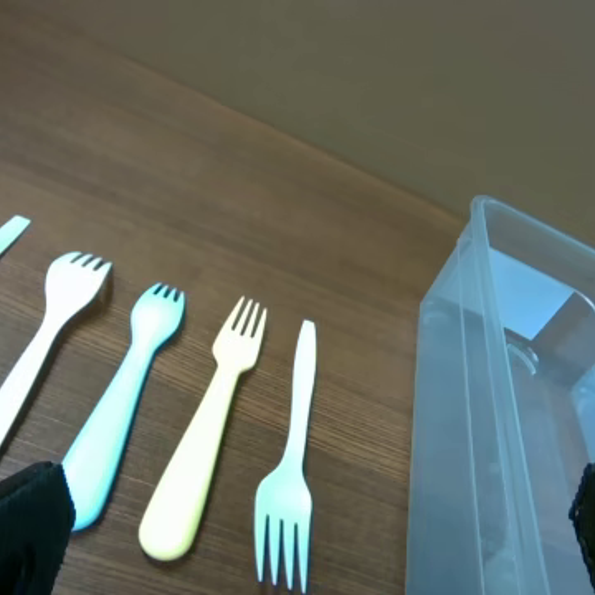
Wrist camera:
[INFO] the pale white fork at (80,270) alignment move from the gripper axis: left: 13.4 cm, down: 4.1 cm
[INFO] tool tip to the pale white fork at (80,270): 24.0 cm
